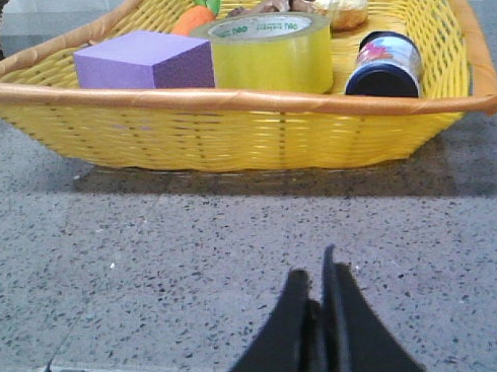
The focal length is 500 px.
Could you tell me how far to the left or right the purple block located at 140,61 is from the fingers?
left 103 millimeters
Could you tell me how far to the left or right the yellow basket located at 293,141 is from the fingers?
left 13 millimeters
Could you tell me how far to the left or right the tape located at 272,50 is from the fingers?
left 32 millimeters
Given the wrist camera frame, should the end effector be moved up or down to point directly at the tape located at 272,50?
up
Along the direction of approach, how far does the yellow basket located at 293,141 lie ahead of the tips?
about 165 millimeters
